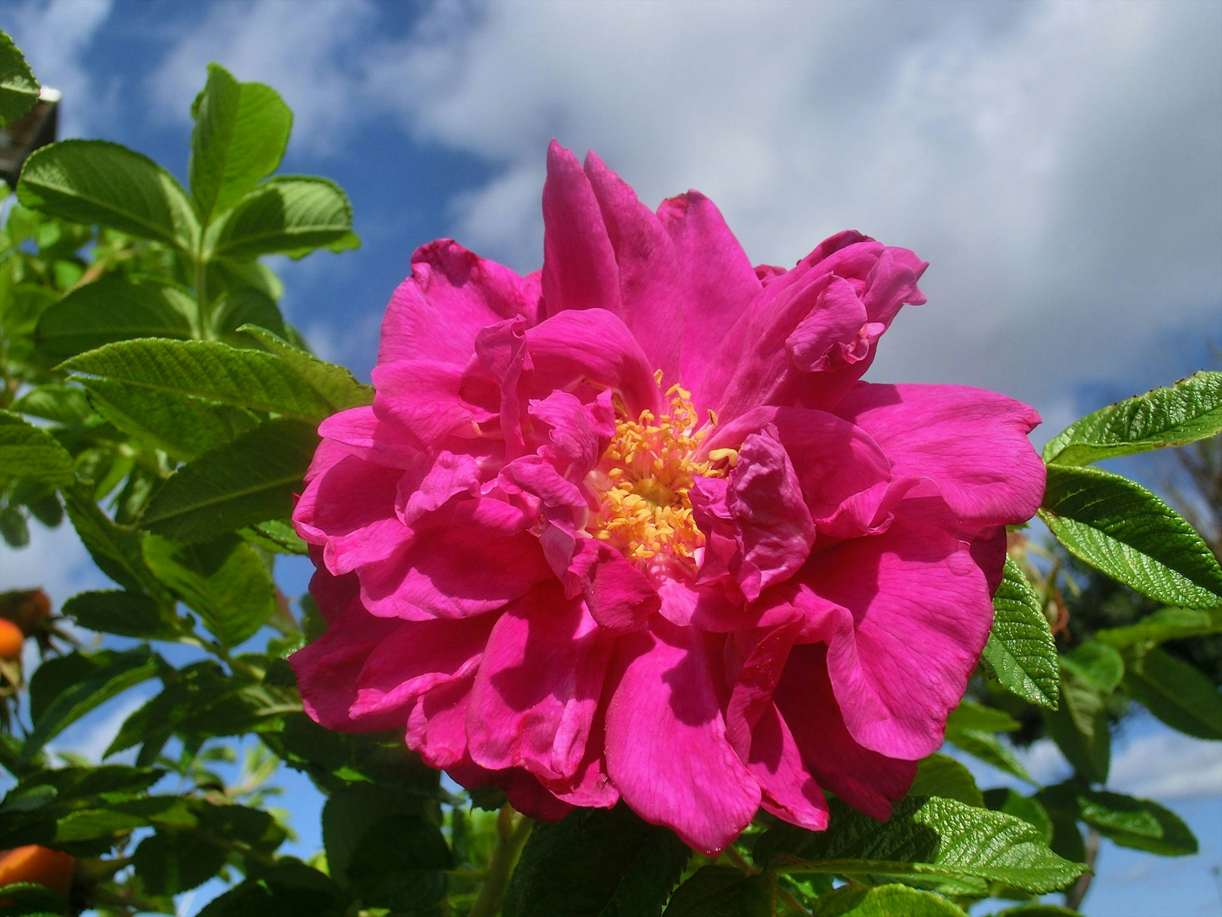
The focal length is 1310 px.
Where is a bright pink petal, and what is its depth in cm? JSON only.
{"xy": [897, 631], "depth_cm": 14.3}
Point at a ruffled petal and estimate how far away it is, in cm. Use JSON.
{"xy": [675, 739], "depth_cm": 14.2}
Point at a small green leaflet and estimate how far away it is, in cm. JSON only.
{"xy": [922, 846], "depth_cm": 14.8}
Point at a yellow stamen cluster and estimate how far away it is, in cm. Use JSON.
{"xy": [654, 482], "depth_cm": 18.2}
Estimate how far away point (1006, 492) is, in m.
0.14
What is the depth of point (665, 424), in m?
0.18
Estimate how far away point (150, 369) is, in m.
0.17
